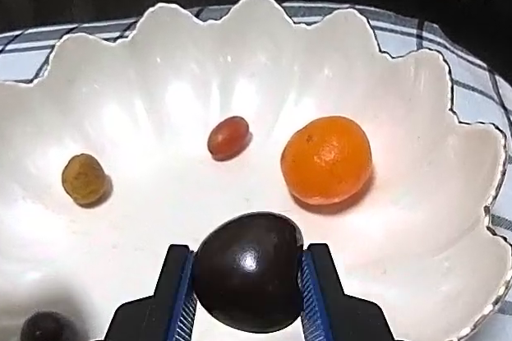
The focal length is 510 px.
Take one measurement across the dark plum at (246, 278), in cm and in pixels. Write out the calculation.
Real size ≈ 2.9 cm
Edge pixels: (246, 333), (248, 213)
Size in the image = √((248 - 246)² + (333 - 213)²) = 120 px
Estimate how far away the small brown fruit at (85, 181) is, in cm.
29.3
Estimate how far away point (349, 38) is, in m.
0.279
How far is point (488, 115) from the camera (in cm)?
29.8
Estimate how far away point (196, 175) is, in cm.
29.0
